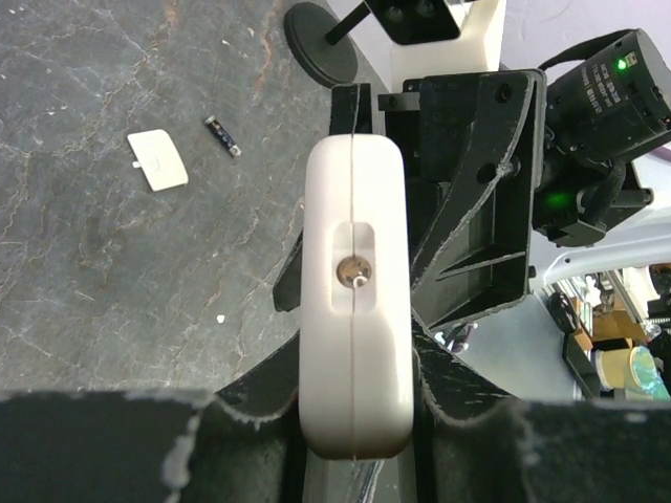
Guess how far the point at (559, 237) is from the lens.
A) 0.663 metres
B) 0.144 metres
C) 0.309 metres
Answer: C
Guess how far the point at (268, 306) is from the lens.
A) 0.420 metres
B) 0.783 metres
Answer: A
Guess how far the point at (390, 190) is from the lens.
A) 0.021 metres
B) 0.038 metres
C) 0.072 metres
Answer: C
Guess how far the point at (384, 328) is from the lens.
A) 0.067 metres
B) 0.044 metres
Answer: A
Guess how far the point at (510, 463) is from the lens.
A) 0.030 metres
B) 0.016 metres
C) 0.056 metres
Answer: A
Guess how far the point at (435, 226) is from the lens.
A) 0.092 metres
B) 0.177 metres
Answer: B
